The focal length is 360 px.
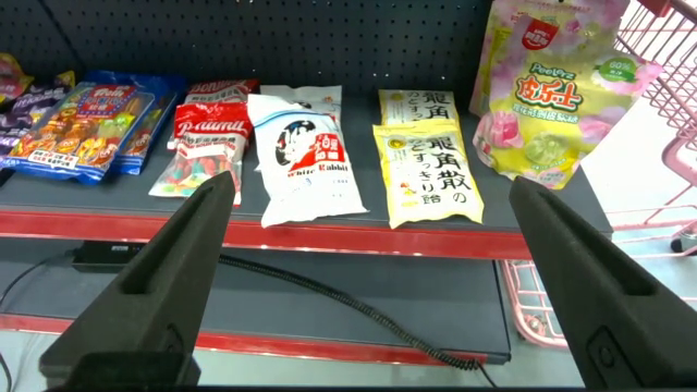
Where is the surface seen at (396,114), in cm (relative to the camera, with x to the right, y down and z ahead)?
(7.2, -14.3, 55.8)

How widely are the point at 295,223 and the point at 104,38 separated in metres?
0.466

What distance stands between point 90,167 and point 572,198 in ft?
2.116

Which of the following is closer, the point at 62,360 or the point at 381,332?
the point at 62,360

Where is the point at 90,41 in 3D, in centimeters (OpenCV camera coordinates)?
(-42.5, -27.3, 58.9)

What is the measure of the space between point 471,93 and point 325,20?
0.873ft

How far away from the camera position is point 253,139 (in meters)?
0.537

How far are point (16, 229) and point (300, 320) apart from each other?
18.86 inches

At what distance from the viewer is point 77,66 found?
62.8 centimetres

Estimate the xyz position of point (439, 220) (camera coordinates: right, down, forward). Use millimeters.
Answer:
(112, 17, 455)

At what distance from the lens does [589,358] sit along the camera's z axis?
3.41 inches

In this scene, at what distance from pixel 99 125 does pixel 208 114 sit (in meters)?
0.155

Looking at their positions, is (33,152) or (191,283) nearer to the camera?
(191,283)

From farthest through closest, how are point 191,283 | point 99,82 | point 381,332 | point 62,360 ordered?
point 381,332
point 99,82
point 191,283
point 62,360

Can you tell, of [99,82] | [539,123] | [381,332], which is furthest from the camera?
[381,332]

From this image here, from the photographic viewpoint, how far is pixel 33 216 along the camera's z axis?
1.577 feet

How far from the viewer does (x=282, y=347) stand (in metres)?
0.737

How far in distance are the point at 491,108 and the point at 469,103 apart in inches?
5.01

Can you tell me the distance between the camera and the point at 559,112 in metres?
0.429

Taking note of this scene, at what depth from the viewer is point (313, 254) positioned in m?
0.829

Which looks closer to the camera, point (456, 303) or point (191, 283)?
point (191, 283)

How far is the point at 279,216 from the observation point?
1.423 ft

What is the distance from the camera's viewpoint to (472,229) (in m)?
0.455
